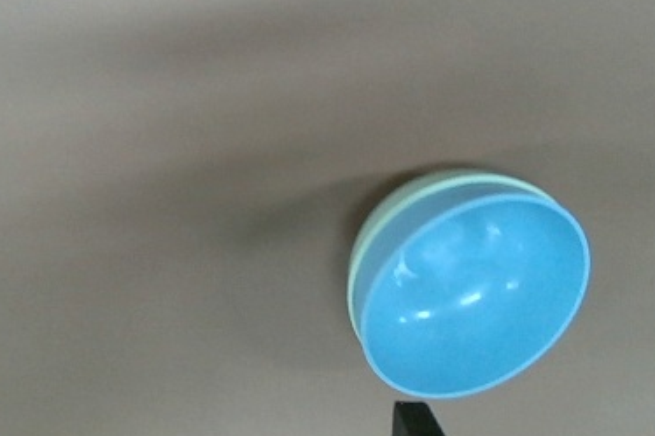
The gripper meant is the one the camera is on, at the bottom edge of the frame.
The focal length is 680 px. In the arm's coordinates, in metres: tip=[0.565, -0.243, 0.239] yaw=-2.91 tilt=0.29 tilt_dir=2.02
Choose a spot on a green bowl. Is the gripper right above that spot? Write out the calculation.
Green bowl: pixel (356, 272)
Where the gripper would land: (191, 116)
Gap right in the image ≈ 0.090 m
Gap up in the image ≈ -0.082 m
Image right, in the arm's axes = (cos(yaw), sin(yaw)) = (cos(-2.91), sin(-2.91)) = (-0.973, -0.230)
Image up, in the arm's axes = (-sin(yaw), cos(yaw)) = (0.230, -0.973)
Move = gap right × image right + gap up × image up = 0.090 × (-0.973, -0.230) + (-0.082) × (0.230, -0.973) = (-0.106, 0.059) m
Goal = tip + move = (0.565, -0.243) + (-0.106, 0.059) = (0.459, -0.184) m
Distance to move = √((-0.106)² + 0.059²) = 0.121 m
Lined up (within 0.02 m)? 0.121 ≥ 0.02, so no
